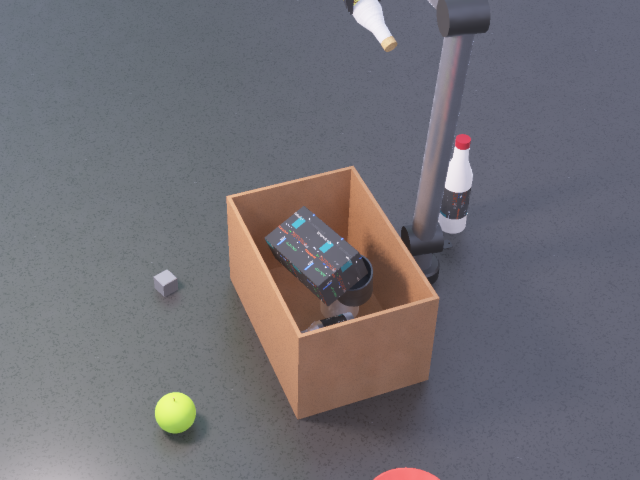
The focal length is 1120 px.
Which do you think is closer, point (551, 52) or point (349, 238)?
point (349, 238)

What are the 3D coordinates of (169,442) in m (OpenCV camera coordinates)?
(-0.264, 0.355, 1.965)

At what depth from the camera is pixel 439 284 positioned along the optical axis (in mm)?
2261

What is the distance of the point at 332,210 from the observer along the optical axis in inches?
87.91

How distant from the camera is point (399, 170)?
8.264 feet

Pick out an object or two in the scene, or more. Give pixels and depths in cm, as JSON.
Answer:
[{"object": "bottle", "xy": [457, 188], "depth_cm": 228.5}]

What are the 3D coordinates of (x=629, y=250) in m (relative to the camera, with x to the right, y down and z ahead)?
(0.648, 0.022, 2.346)

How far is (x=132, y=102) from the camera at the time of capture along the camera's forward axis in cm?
268.1

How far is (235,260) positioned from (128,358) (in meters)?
0.277

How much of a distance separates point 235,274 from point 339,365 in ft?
1.177

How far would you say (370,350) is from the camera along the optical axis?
1953 millimetres

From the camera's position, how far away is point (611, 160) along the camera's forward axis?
2.561 meters

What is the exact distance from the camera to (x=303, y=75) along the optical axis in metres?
2.778

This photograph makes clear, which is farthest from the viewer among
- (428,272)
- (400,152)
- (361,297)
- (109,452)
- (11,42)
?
(11,42)

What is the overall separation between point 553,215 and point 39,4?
1491mm

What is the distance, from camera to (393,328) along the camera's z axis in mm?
1937

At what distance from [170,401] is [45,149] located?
2.796 feet

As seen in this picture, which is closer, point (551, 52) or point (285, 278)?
point (285, 278)
